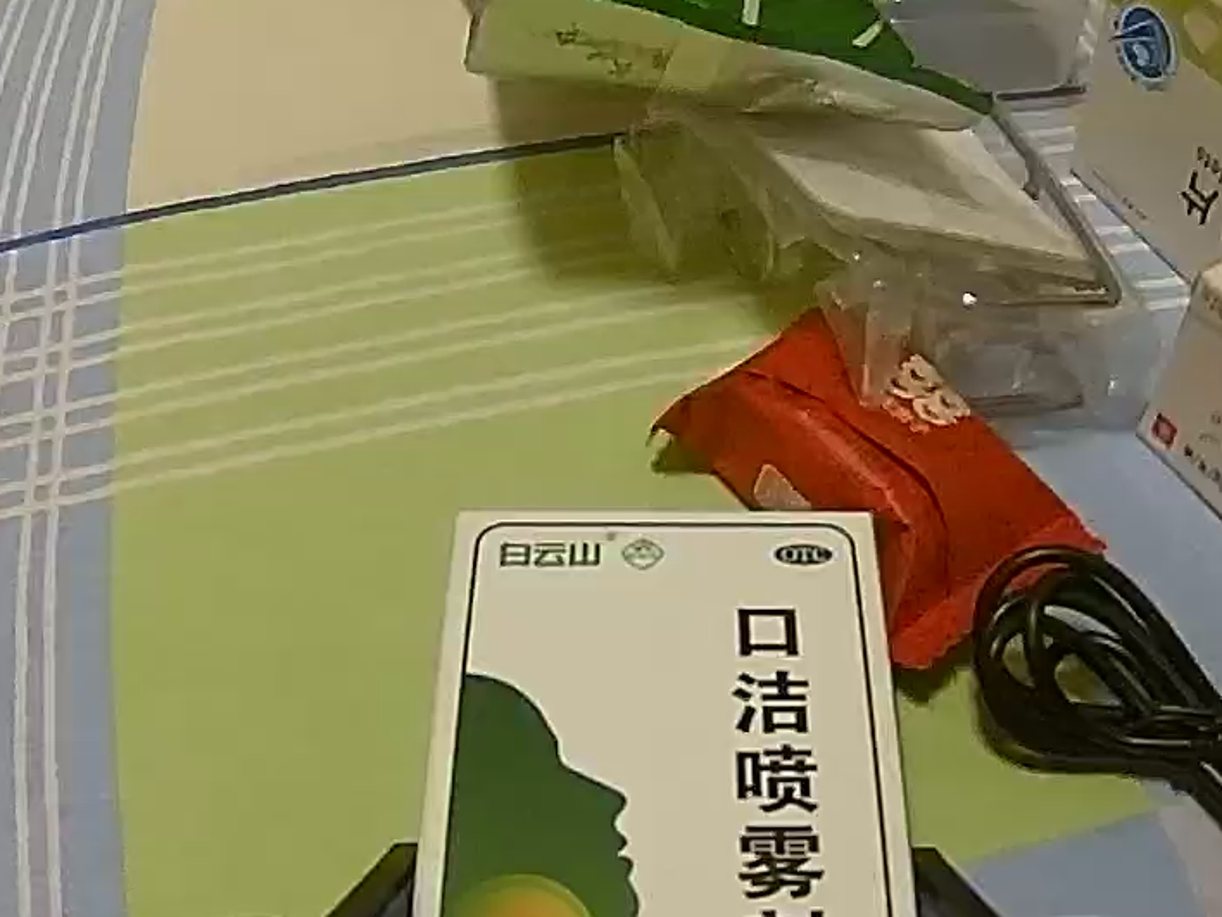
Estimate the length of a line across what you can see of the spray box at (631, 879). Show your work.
Actual span ≈ 5.3 cm
Endpoints: (414, 890), (911, 866)
Span in pixels = sqrt((911 - 414)^2 + (890 - 866)^2) = 498 px
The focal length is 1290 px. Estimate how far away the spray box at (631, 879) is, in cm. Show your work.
Distance = focal length * actual span / span in pixels = 1290 * 5.3 / 498 = 13.7 cm
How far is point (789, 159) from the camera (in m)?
0.200
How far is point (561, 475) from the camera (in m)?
0.214
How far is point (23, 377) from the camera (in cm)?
22.6
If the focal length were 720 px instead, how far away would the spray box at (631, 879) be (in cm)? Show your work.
Distance = focal length * actual span / span in pixels = 720 * 5.3 / 498 = 7.7 cm
